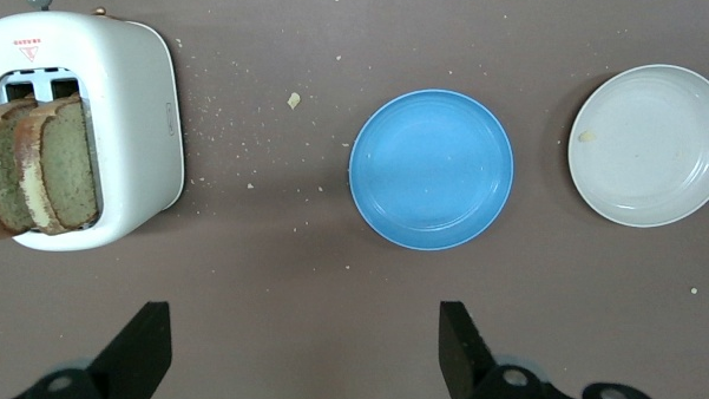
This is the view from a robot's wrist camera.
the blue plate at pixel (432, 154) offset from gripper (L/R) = 5.1 inches to the right
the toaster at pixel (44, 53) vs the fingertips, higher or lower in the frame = Higher
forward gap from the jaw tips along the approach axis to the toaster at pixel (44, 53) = 9.8 inches
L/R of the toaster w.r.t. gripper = Left
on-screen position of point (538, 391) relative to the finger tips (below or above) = Below
